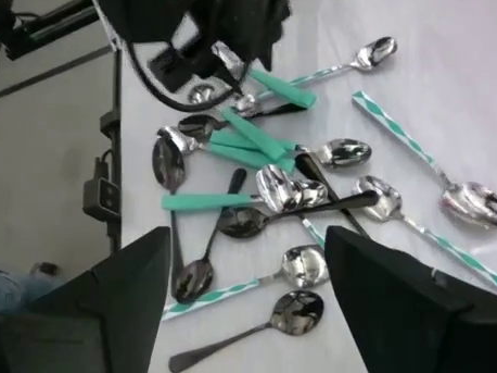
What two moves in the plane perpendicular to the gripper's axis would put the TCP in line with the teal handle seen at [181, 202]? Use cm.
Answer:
Shift 4.9 cm left and 12.0 cm down.
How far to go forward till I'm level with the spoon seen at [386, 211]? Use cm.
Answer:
21.8 cm forward.
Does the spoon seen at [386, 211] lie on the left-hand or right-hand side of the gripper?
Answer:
Right for the spoon seen at [386, 211].
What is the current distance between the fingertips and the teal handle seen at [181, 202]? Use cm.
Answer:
Roughly 32.0 cm.
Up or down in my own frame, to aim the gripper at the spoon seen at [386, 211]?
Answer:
Go down.
